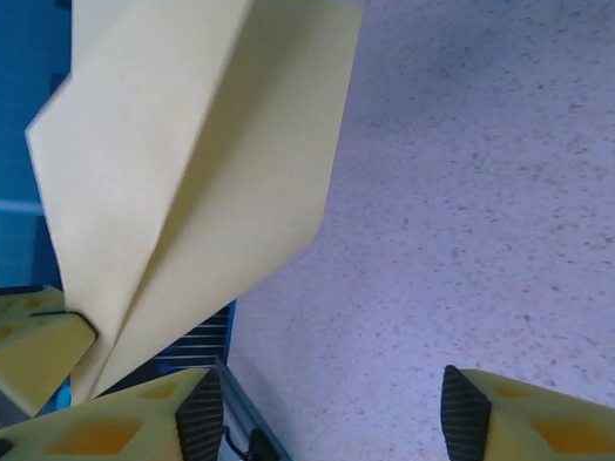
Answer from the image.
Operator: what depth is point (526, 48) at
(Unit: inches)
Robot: 11.5 in
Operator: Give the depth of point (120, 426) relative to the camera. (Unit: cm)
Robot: 7.0 cm
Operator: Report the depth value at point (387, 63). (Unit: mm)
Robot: 431 mm
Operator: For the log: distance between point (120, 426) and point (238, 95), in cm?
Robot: 11.7 cm
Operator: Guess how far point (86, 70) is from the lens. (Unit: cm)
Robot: 14.6 cm
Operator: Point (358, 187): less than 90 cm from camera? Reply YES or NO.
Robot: YES
